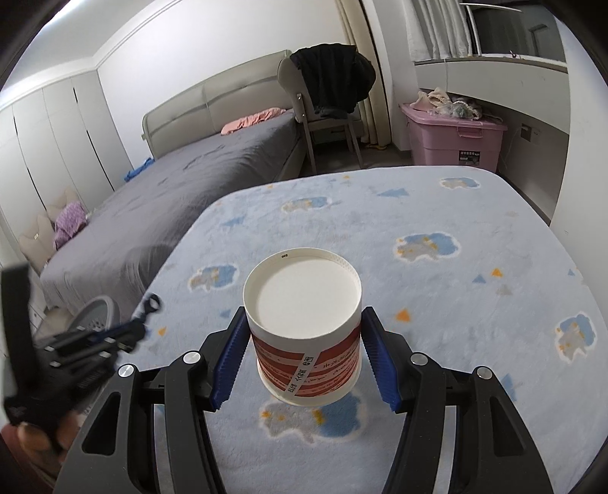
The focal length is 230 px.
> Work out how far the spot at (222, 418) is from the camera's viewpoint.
0.170 meters
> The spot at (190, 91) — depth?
1.764 meters
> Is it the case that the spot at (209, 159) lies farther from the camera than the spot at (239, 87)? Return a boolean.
False
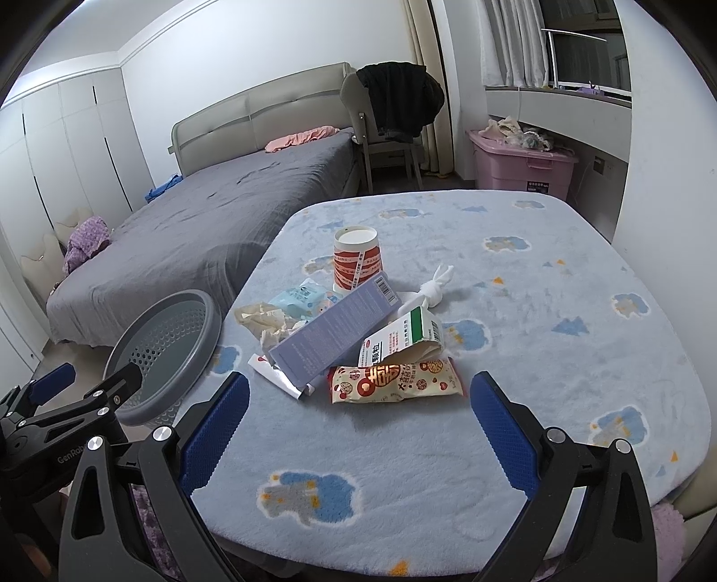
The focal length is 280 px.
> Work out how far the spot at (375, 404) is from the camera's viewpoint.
0.249 meters
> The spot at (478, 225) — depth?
0.469 meters
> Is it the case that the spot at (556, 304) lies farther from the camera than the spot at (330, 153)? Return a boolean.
False
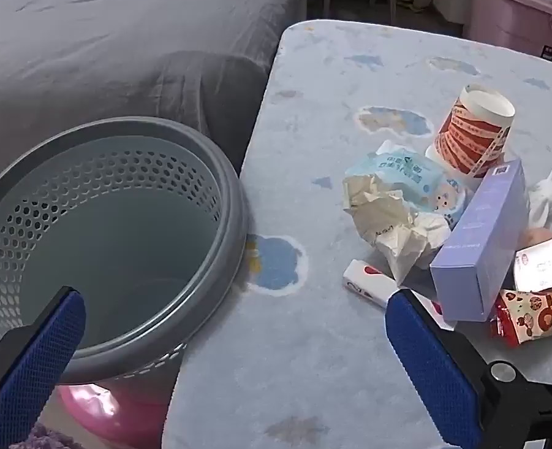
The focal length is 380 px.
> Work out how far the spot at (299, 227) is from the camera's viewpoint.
0.296 meters
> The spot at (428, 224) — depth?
0.257 meters
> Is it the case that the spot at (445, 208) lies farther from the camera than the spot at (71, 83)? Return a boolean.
False
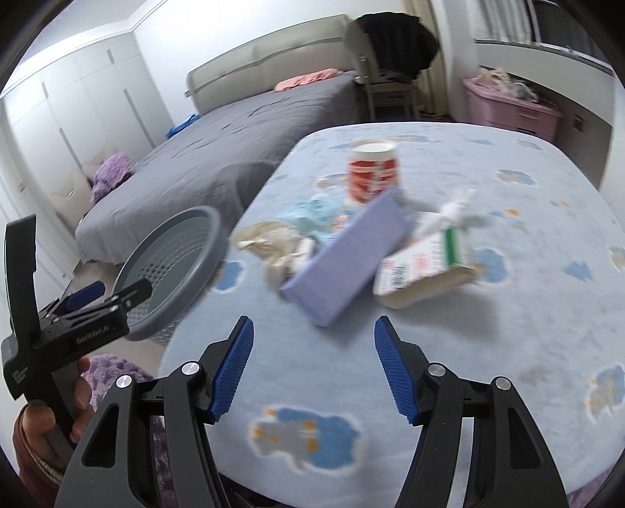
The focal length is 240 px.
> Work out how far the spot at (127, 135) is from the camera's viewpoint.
1.850 meters
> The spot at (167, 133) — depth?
2.240 meters
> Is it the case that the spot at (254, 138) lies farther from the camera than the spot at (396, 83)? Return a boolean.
False
